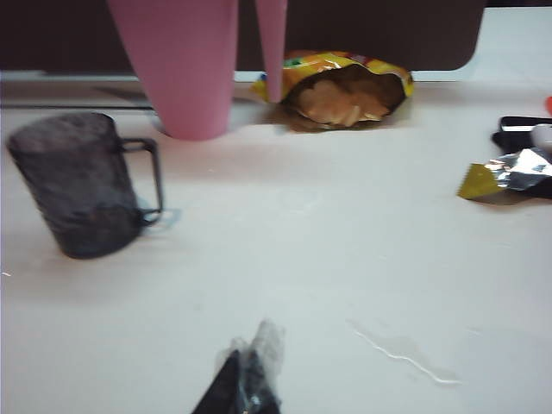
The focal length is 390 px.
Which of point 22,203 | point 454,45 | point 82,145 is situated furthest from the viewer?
point 454,45

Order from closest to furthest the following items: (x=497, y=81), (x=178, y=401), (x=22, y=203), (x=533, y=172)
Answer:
(x=178, y=401) → (x=533, y=172) → (x=22, y=203) → (x=497, y=81)

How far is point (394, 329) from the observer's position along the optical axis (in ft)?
0.855

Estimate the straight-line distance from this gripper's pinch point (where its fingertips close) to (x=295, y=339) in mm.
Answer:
170

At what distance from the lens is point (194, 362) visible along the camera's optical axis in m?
0.246

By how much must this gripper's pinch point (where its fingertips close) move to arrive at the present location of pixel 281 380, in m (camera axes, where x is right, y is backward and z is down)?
(0.009, -0.138, 0.067)

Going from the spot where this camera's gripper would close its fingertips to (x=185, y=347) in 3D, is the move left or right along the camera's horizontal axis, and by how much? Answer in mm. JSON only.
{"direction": "left", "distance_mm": 53}

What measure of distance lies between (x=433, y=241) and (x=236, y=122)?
32.8cm

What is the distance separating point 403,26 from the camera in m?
0.595

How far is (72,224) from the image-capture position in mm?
306

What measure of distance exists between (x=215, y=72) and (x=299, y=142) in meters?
0.131

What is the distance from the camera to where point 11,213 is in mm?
389

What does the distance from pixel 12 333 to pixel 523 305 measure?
13.89 inches

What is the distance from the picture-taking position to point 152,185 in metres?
0.423

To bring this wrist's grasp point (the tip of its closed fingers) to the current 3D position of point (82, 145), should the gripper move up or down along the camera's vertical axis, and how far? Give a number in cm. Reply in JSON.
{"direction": "up", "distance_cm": 8.0}

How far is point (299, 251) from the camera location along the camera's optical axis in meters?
0.328

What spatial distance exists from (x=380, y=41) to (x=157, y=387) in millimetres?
571

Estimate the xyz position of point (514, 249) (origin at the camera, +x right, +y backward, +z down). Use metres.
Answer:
(0.190, -0.321, 0.036)

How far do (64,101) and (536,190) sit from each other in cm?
67.7

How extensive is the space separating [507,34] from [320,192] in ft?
2.775

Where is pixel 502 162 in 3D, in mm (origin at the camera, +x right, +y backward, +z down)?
(210, -374, -41)

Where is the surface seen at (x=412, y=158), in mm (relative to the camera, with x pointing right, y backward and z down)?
(152, -454, -55)

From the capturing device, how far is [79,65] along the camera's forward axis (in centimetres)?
71.7

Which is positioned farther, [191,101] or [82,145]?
[191,101]

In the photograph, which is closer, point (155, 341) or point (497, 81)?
point (155, 341)

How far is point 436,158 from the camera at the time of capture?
0.452 meters

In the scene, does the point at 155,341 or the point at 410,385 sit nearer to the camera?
the point at 410,385
